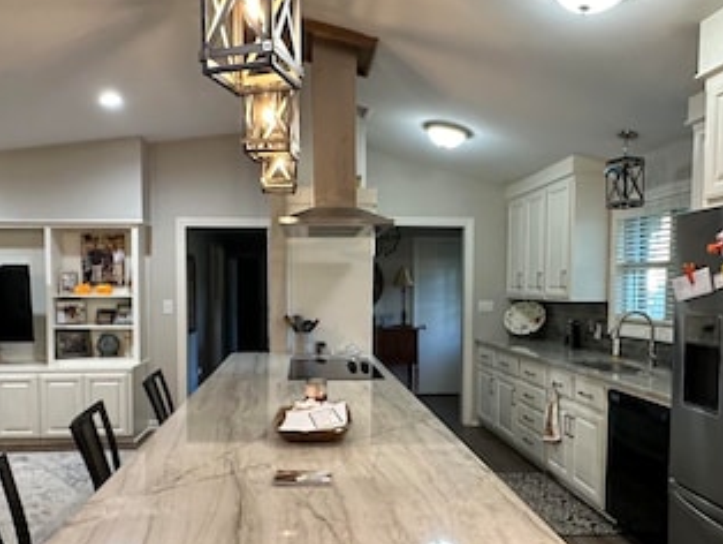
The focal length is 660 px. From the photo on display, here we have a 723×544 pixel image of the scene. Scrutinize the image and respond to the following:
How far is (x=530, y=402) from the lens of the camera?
5.10 meters

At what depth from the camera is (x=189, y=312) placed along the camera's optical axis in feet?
21.5

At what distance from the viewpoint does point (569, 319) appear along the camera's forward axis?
228 inches

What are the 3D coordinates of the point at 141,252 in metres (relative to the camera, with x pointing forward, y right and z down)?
(5.83, -1.95, -0.16)

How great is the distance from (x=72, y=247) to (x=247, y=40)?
502 centimetres

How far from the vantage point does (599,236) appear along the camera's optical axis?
5134 mm

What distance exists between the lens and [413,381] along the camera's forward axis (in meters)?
8.10

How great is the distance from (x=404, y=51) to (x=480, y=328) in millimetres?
3354

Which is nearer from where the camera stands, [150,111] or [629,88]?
[629,88]

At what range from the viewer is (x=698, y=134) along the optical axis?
3339 millimetres

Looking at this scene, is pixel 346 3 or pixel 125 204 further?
pixel 125 204

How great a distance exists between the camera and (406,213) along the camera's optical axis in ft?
21.5

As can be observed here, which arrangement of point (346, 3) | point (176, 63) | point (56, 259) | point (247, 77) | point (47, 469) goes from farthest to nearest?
point (56, 259)
point (47, 469)
point (176, 63)
point (346, 3)
point (247, 77)

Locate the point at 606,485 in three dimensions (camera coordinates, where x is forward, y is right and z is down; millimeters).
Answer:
(3773, 1410, 1237)

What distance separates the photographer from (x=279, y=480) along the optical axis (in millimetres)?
1714

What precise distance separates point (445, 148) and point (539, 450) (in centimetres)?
261

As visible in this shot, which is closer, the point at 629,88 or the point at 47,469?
the point at 629,88

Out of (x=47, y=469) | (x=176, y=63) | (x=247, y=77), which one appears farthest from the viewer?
(x=47, y=469)

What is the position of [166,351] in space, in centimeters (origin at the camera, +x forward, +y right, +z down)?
(606, -181, 75)

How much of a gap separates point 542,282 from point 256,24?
4658mm

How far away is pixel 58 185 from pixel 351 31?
315 cm

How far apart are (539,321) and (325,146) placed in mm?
3139

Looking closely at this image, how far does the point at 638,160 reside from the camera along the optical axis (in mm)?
4114
